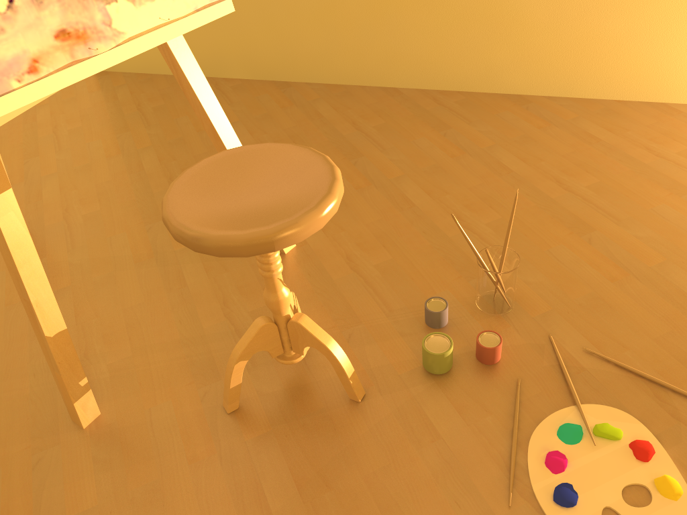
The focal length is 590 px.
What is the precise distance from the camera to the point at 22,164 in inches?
98.8

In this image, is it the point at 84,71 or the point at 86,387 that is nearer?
the point at 84,71

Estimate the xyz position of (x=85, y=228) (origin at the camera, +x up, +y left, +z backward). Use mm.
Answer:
(102, 900, -2077)

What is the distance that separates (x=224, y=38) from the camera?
2.89 meters

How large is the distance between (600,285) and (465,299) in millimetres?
363

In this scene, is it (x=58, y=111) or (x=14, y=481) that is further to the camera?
(x=58, y=111)

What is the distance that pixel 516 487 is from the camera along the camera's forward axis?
1.18m

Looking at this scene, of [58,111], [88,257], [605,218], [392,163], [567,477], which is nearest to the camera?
[567,477]

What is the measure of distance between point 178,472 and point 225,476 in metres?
0.11

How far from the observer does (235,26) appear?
283cm

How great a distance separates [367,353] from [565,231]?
752 mm

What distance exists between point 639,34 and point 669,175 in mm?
630

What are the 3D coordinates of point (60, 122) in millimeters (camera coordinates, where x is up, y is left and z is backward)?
(638, 1338, -2809)

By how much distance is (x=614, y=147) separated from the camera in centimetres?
213

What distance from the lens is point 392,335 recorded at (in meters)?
1.54

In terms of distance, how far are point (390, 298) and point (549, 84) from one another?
1.38 m

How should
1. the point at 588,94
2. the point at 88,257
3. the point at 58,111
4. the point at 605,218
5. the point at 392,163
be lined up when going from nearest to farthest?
the point at 605,218 < the point at 88,257 < the point at 392,163 < the point at 588,94 < the point at 58,111

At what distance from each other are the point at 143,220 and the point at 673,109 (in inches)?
80.2

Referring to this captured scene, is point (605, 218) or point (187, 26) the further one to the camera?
point (605, 218)

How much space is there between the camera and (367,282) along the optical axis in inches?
67.1

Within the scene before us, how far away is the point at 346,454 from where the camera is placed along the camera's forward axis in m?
1.28

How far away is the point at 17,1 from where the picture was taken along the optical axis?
1099mm

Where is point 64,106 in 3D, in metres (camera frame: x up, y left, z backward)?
(0.75, 1.39, -2.96)
